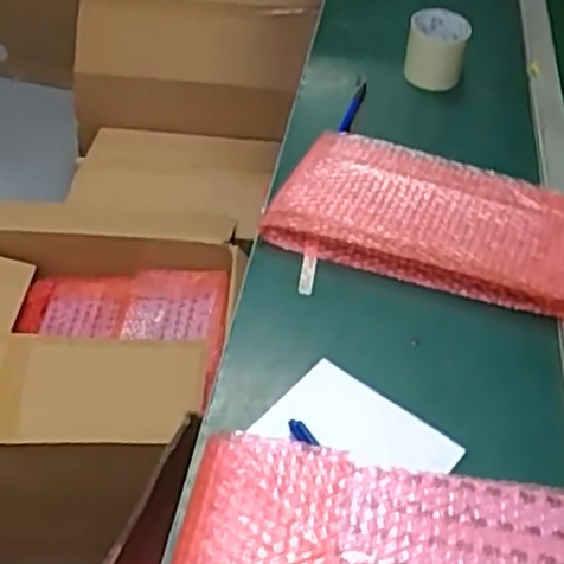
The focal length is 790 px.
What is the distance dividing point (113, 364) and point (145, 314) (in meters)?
0.177

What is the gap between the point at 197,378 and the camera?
1.114 m

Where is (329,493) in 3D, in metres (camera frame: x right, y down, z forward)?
(0.034, 0.148, 0.550)

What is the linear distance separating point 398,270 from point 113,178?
0.989 meters

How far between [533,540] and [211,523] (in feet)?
0.723

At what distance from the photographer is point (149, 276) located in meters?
1.393

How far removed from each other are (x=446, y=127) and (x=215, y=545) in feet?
2.257

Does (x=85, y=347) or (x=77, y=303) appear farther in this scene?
(x=77, y=303)

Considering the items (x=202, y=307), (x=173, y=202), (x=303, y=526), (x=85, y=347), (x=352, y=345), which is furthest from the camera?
(x=173, y=202)

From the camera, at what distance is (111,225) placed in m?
1.371

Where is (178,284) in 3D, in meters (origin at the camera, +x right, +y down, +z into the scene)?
(-0.177, 0.005, 1.380)

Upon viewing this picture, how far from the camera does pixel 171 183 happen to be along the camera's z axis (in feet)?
5.326

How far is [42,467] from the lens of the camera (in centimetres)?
110.2

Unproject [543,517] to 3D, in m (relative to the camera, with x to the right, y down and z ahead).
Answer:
(0.182, 0.164, 0.538)

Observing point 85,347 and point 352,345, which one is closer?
point 352,345

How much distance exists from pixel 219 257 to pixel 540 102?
597 mm

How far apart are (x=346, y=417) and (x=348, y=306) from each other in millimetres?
125

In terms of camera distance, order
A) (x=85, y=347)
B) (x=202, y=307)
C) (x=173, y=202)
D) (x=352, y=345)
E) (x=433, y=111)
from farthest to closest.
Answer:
(x=173, y=202), (x=202, y=307), (x=85, y=347), (x=433, y=111), (x=352, y=345)

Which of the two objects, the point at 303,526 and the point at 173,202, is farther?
the point at 173,202

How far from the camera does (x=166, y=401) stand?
109.7 cm

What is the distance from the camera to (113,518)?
3.800 feet

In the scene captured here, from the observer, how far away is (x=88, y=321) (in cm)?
134.4

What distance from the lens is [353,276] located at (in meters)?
0.767
